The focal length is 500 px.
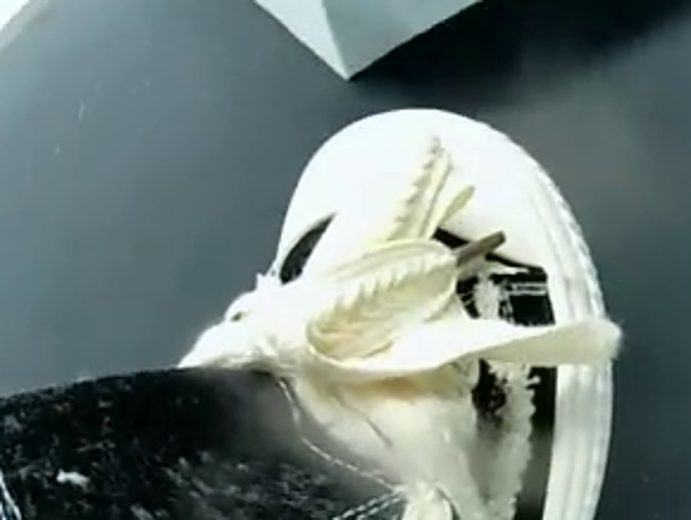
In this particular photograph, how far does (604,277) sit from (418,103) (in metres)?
0.140

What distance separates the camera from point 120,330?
0.281m

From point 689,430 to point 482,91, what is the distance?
214mm

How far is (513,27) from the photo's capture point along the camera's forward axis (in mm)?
284

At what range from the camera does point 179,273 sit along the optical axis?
0.280 m

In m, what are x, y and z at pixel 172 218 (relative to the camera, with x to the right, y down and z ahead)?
(-0.105, -0.029, 0.294)

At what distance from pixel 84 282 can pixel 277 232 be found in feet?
0.460

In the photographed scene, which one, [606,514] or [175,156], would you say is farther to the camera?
[175,156]

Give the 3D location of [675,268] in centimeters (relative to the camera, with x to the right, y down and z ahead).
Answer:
(16.4, -0.2, 21.6)

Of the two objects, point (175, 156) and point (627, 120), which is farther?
point (175, 156)

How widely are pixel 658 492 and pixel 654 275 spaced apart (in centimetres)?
11.0

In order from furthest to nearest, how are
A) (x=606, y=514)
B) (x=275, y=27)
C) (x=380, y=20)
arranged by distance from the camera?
(x=275, y=27)
(x=380, y=20)
(x=606, y=514)

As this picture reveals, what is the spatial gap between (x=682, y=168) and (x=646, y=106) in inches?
1.74

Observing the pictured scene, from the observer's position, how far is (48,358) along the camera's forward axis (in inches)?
11.52

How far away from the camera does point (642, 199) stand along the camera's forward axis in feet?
0.759

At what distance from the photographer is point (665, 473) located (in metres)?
0.186

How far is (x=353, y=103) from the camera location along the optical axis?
28.8 cm

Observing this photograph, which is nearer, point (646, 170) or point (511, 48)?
point (646, 170)

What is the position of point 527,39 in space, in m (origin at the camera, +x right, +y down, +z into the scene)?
(0.101, -0.142, 0.278)

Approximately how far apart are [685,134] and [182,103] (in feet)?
1.029

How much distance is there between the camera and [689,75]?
0.818 ft

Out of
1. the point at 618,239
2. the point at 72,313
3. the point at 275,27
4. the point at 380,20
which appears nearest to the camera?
the point at 618,239

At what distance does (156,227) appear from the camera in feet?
0.968
